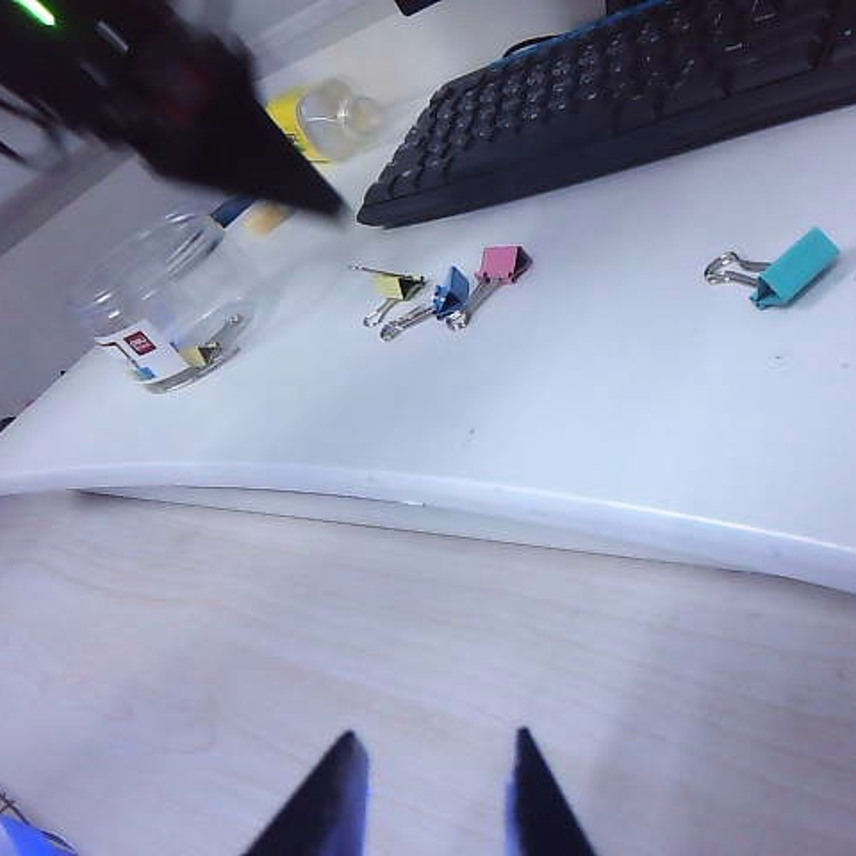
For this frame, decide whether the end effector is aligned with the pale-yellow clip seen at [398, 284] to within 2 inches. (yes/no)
no
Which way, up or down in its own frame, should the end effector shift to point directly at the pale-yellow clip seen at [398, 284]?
It's down in the gripper's frame.
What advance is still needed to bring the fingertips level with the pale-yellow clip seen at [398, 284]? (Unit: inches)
Around 13.0 inches to go.
